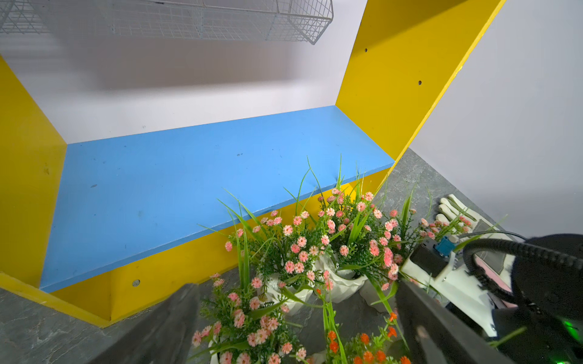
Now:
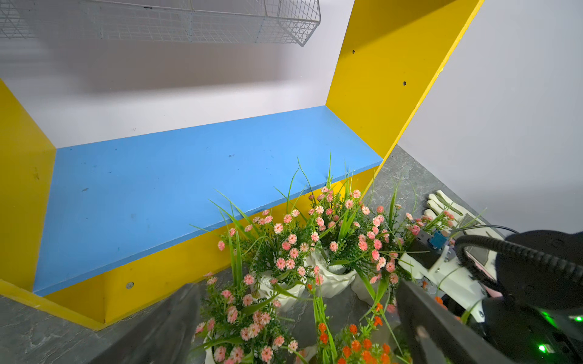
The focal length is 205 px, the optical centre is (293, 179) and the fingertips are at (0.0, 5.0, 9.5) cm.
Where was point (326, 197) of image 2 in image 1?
[337, 199]
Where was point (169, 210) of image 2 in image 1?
[176, 209]
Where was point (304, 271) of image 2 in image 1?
[313, 276]
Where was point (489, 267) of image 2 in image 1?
[504, 275]
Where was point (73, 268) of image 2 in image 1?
[79, 265]
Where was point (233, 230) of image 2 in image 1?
[240, 231]
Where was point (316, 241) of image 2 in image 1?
[327, 244]
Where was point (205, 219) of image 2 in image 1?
[213, 219]
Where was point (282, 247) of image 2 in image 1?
[291, 249]
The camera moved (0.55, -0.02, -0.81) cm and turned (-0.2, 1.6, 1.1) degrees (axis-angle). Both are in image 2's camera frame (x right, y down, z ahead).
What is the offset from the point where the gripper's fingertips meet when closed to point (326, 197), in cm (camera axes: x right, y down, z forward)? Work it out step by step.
In image 1: (337, 199)
Lens distortion: small
Without the rotation = (337, 199) rotated by (0.2, -1.6, -1.1) degrees = (331, 197)
Shift in x = 331 - 326 = 5 px, too small to triangulate
Depth by eye ≈ 26.4 cm
Right of the camera = (x - centre x) * depth / focal length = (326 - 293) * 26.4 / 205 = 4.2 cm
Down from the camera = (y - centre y) * depth / focal length = (197 - 179) * 26.4 / 205 = 2.3 cm
Offset = (right, down, depth) - fingertips = (4.2, 2.3, 26.4) - (0.0, 5.0, 9.5) = (4.2, -2.7, 16.9) cm
If I closed now, would that point be between the fingertips? no
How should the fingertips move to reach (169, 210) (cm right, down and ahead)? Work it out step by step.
In image 1: (176, 209)
Lens distortion: small
Without the rotation = (176, 209) rotated by (0.2, -1.6, -1.1) degrees = (169, 211)
Shift in y = 211 - 210 = 1 px, too small to triangulate
Depth by eye ≈ 25.8 cm
Right of the camera ≈ -15.7 cm
Down from the camera ≈ 3.7 cm
Offset = (right, down, depth) - fingertips = (-15.7, 3.7, 25.8) - (0.0, 5.0, 9.5) = (-15.7, -1.3, 16.3) cm
If I closed now, would that point be between the fingertips? no
